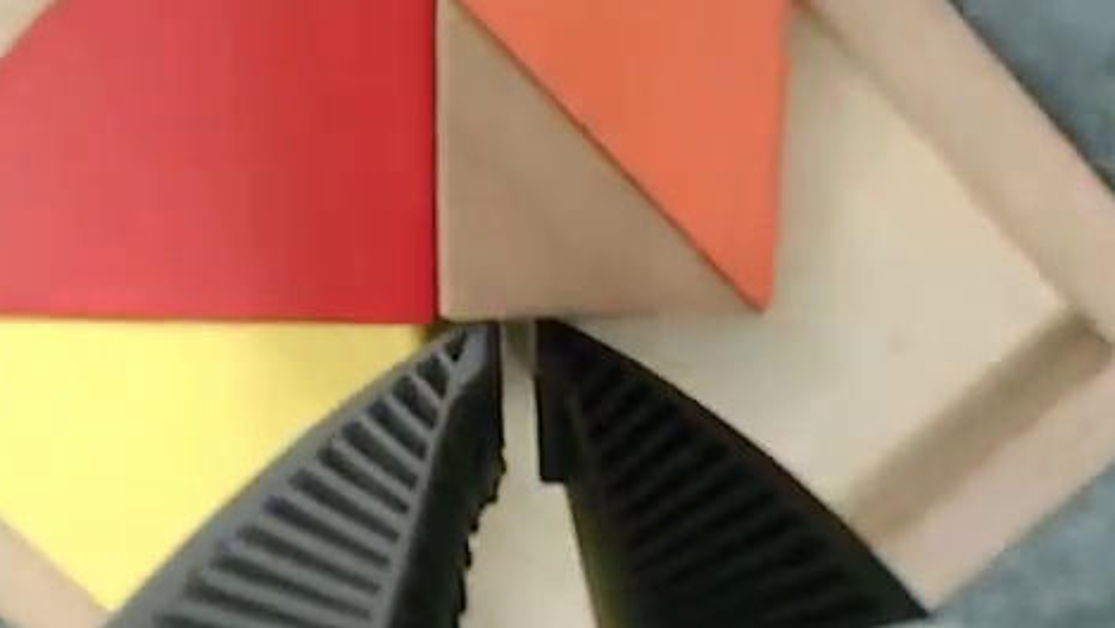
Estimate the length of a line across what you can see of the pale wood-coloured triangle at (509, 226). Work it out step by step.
Actual span ≈ 2.3 cm
Endpoints: (441, 292), (596, 144)
Span in the image = √((596 - 441)² + (292 - 144)²) = 214 px
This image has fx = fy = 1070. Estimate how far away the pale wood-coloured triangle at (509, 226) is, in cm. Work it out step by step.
Depth = focal length · actual span / span in the image = 1070 · 2.3 / 214 = 11.5 cm
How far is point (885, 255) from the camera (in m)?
0.121
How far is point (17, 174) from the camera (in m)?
0.114
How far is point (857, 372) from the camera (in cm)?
12.4
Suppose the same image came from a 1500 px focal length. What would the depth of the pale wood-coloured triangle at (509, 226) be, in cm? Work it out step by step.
Depth = focal length · actual span / span in the image = 1500 · 2.3 / 214 = 16.1 cm
